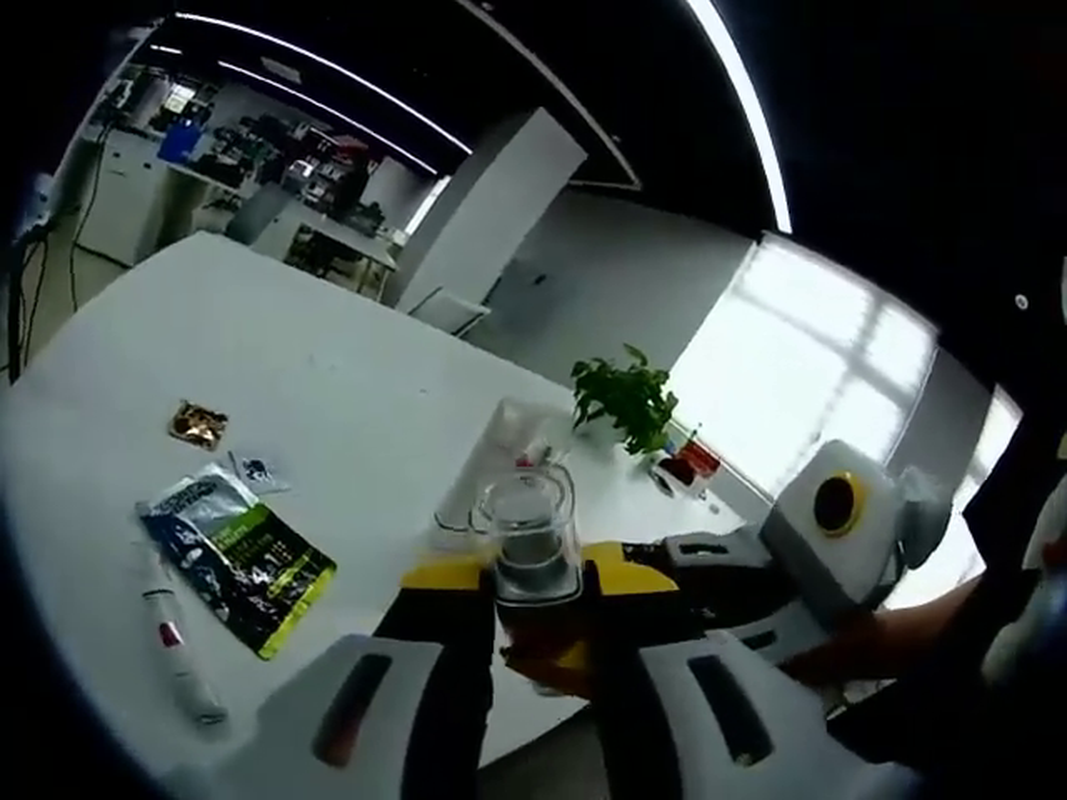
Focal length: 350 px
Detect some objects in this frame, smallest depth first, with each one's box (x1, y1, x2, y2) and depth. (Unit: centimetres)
1. small white packet: [228, 450, 292, 497], 26.3 cm
2. green potted plant: [572, 345, 677, 455], 106.0 cm
3. white chair: [408, 287, 490, 338], 133.9 cm

